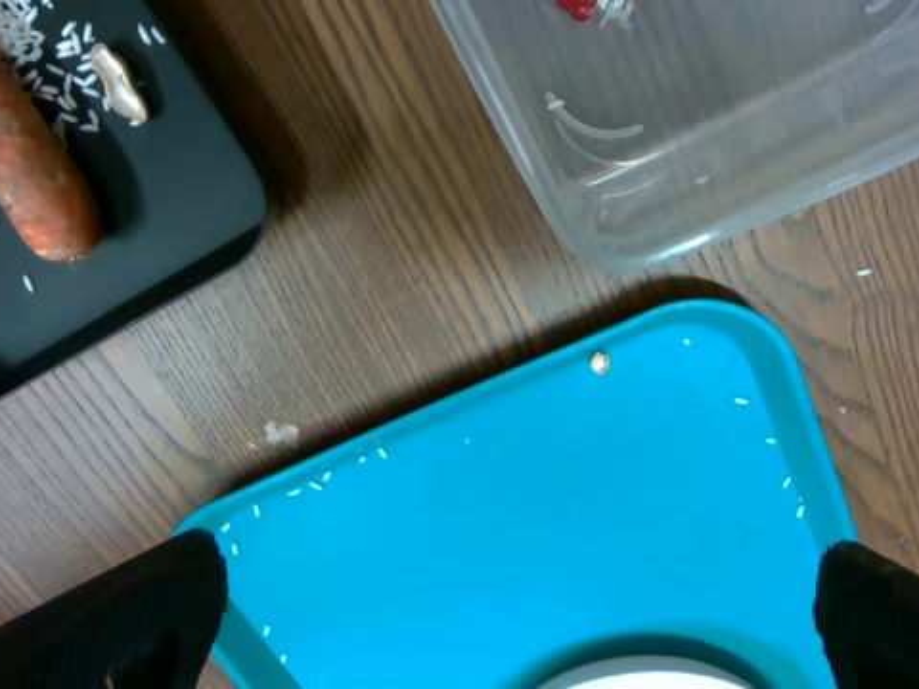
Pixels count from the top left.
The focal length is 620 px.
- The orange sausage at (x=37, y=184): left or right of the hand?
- Left.
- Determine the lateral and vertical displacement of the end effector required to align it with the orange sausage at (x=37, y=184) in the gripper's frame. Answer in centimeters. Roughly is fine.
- Left: 17cm; up: 3cm.
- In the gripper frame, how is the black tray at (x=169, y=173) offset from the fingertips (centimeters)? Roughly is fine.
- Left: 14cm; up: 3cm; forward: 17cm.
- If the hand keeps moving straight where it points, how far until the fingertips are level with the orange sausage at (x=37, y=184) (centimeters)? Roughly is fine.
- 15cm.
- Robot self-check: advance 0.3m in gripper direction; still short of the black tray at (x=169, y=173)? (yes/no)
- No.
